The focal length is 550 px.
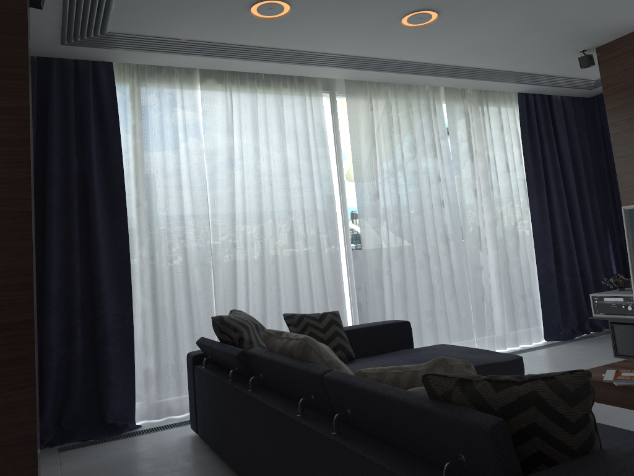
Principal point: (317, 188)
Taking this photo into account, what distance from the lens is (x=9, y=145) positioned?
2.15 m

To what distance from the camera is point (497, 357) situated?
342 centimetres

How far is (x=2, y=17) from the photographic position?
2.21 meters

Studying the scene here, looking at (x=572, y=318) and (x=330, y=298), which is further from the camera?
(x=572, y=318)

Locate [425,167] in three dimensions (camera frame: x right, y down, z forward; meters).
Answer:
(1.01, -0.20, 5.11)

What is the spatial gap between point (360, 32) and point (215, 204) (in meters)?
1.67

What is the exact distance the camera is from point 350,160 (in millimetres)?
5026

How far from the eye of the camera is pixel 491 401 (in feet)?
4.32

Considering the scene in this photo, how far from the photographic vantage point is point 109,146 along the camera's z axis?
12.8ft

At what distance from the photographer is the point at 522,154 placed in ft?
18.7

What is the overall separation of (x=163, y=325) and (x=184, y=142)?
53.8 inches

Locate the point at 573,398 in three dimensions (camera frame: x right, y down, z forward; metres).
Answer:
(0.57, 0.47, 1.22)

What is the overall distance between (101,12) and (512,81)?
12.5ft

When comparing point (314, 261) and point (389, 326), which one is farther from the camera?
point (314, 261)

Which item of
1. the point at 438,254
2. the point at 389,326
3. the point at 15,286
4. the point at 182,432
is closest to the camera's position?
the point at 15,286

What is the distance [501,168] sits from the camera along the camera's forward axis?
5540mm

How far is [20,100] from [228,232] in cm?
221

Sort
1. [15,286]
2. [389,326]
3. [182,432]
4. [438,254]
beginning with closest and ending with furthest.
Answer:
[15,286] → [182,432] → [389,326] → [438,254]

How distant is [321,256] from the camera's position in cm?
450

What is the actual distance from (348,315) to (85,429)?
216 cm

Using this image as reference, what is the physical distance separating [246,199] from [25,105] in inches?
89.8

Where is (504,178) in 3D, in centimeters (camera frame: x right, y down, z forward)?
(189, -11, 551)

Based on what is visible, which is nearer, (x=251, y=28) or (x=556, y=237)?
(x=251, y=28)
